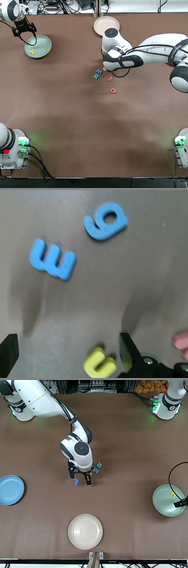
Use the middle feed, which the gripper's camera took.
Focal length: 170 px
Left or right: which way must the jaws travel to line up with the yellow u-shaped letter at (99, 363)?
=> right
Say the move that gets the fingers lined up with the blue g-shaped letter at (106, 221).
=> right: 3.2 cm, then up: 10.5 cm
